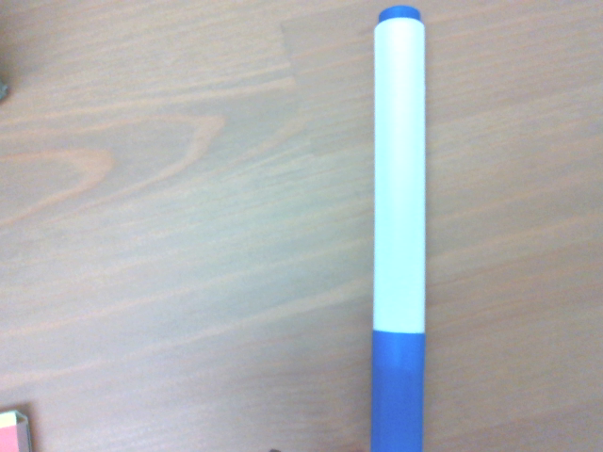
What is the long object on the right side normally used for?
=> Writing or drawing
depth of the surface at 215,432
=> 16.3 cm
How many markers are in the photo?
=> There is one marker.
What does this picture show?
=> A marker with a pale barrel and blue ends lies on a wood-grain surface, with small parts of other objects showing at the left edge.
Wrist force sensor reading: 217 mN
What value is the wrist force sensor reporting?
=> The wrist force sensor reads 217 mN.
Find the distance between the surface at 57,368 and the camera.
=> 16.7 cm
